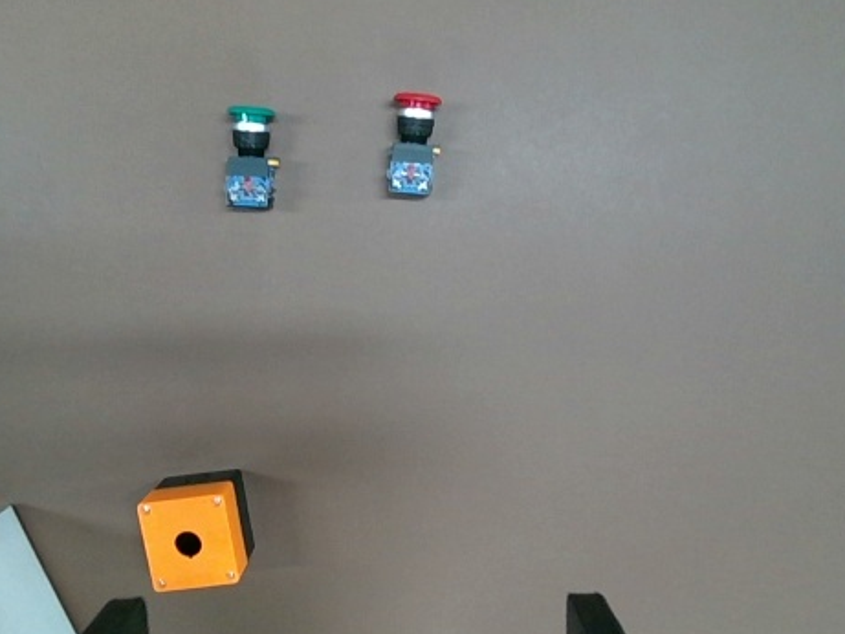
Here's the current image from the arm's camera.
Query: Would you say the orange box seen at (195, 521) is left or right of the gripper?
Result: left
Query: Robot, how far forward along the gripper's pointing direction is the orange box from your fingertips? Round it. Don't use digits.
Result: forty centimetres
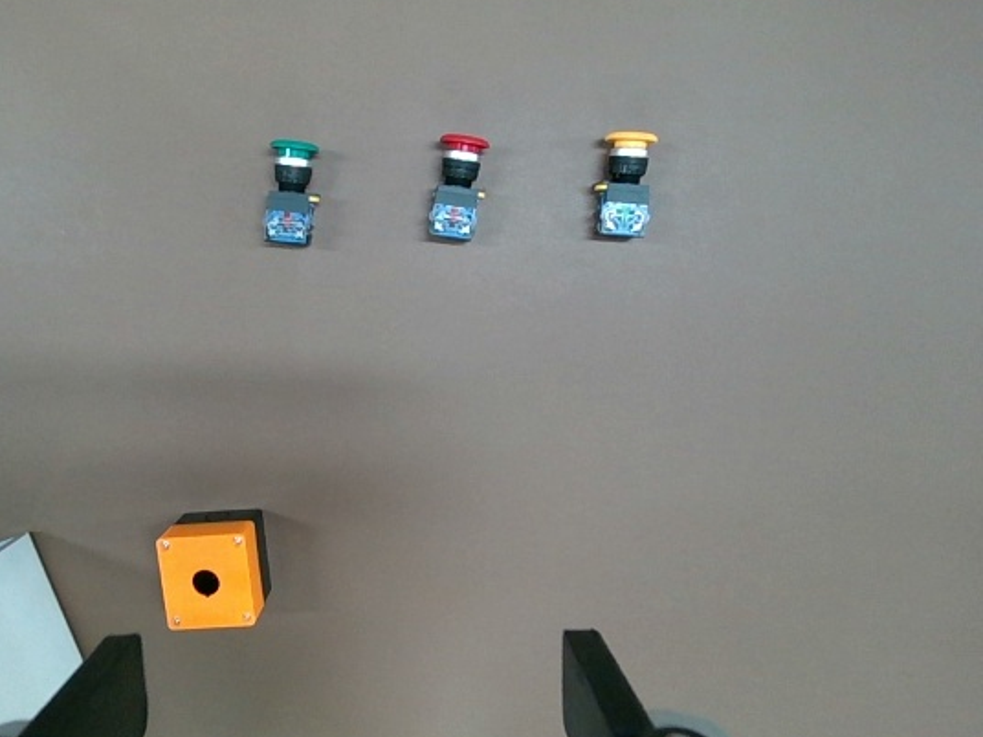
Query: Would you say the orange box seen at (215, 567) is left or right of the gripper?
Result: left
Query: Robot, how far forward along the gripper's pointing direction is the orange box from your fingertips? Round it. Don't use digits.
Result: thirty-nine centimetres
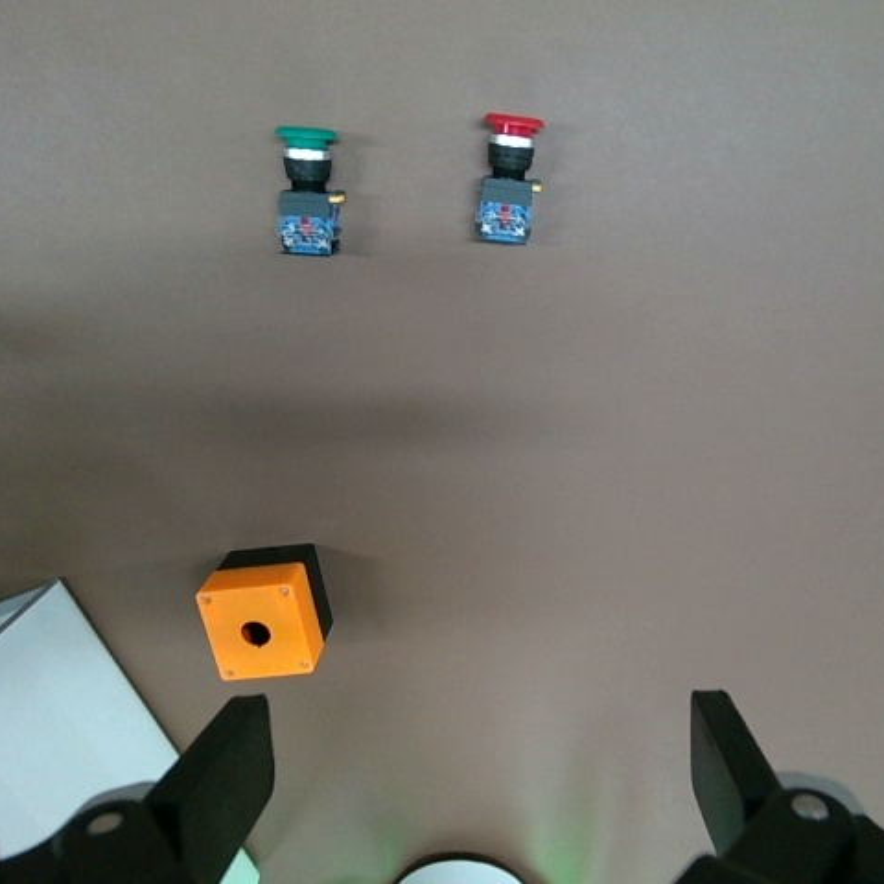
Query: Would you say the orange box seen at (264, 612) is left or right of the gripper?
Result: left
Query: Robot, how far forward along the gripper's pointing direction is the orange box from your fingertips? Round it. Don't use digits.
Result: thirty-five centimetres
